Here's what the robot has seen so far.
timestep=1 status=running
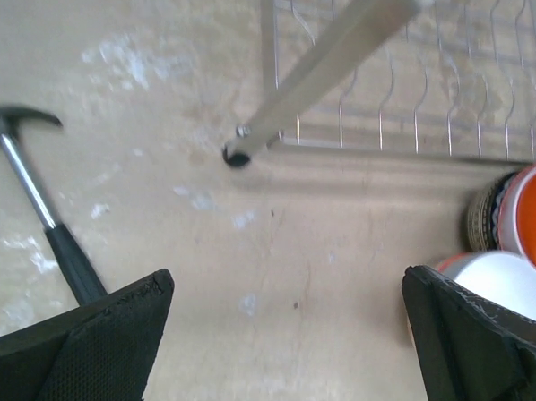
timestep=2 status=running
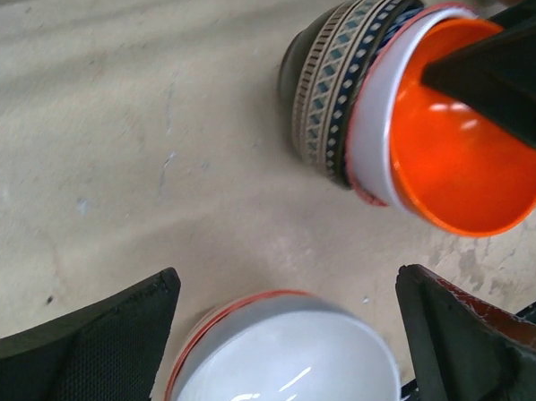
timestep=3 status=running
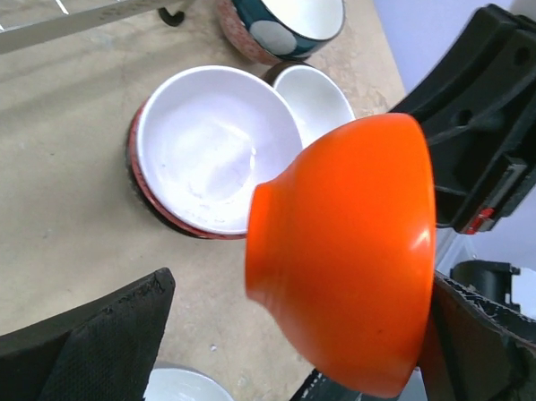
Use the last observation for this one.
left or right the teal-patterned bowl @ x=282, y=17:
Left
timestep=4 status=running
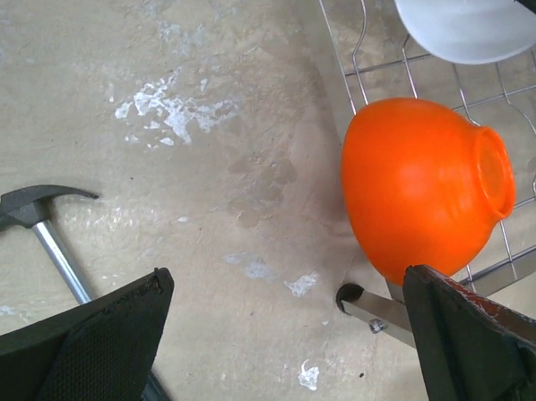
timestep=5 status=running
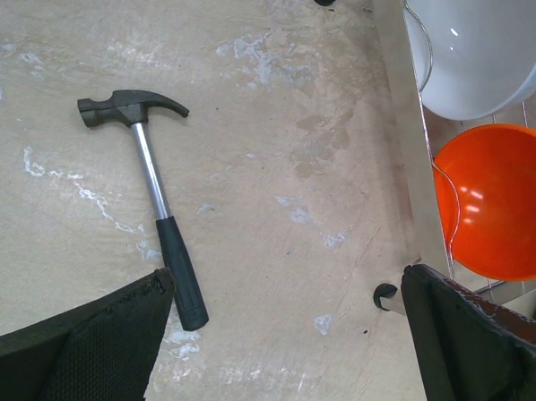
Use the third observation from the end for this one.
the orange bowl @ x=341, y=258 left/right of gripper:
Right
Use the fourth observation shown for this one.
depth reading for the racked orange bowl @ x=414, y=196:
7.1 inches
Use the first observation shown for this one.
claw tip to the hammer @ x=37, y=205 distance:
8.2 inches
